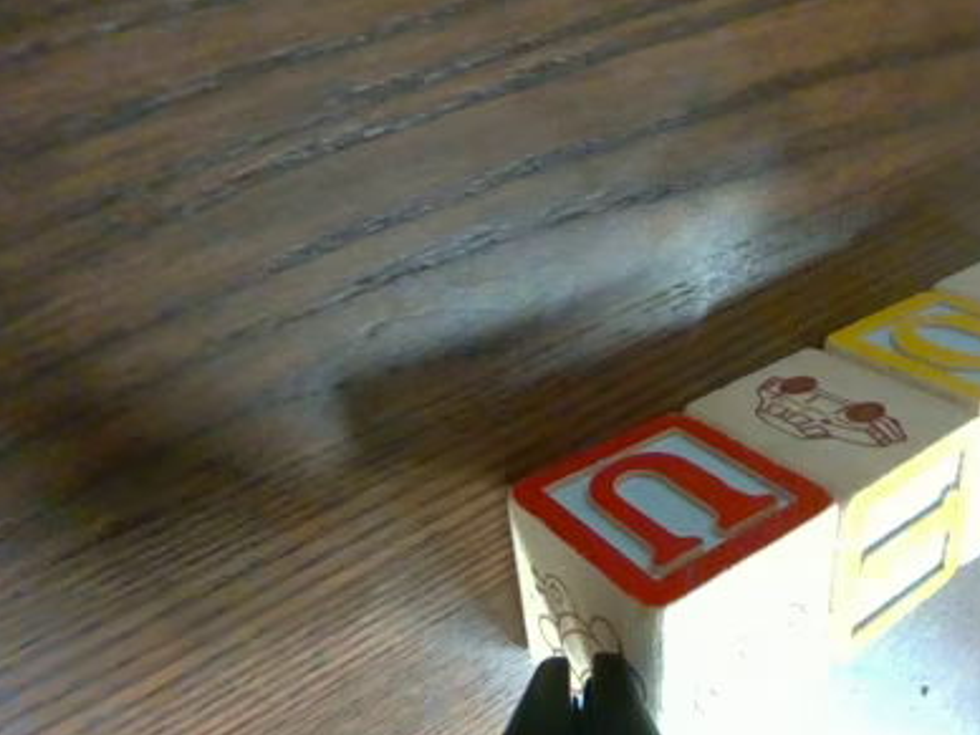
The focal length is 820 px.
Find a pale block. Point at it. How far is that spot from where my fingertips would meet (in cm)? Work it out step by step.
Where the fingertips would meet: at (581, 699), depth ≈ 9.5 cm
Pale block: at (870, 435), depth ≈ 11.0 cm
Ahead = object depth - fingertip depth = 11.0 - 9.5 = 1.5 cm
Right of the fingertips ≈ 3.9 cm
Down from the fingertips ≈ -3.0 cm
Total distance = √(ahead² + right² + down²) = √(1.5² + 3.9² + (-3.0)²) = 5.1 cm
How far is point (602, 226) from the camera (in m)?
0.10
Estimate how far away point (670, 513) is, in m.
0.10
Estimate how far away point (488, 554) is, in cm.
10.9
